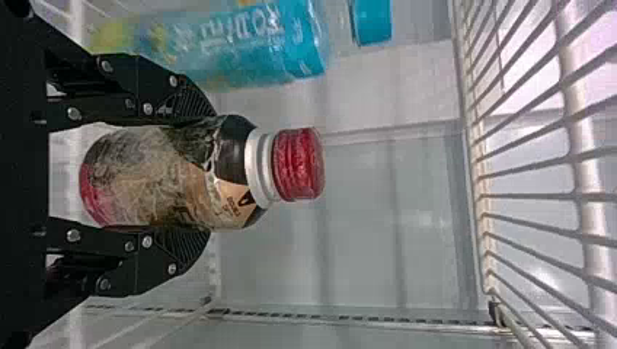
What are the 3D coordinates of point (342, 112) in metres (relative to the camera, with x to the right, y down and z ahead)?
(0.031, -0.065, 0.340)

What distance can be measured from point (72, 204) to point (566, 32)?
0.285 meters

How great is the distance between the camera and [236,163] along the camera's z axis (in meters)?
0.140

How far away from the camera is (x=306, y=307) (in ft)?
1.113

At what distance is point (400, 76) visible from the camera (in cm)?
32.5

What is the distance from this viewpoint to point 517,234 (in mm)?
300

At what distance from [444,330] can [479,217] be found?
10.4 cm

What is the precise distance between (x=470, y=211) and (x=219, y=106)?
30.1 centimetres

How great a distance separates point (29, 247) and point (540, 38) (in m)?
0.395

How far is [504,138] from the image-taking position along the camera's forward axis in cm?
30.2

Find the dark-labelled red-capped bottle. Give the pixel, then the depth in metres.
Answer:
[170,175], 0.142 metres

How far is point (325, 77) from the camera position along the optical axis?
346 mm

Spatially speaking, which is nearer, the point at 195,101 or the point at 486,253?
the point at 195,101

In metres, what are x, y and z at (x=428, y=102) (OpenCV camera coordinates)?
(0.116, -0.071, 0.317)

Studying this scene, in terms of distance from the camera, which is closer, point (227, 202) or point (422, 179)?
point (227, 202)

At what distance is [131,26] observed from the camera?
0.690 ft

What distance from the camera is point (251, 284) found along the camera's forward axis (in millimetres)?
359

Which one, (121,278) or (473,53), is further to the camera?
(473,53)
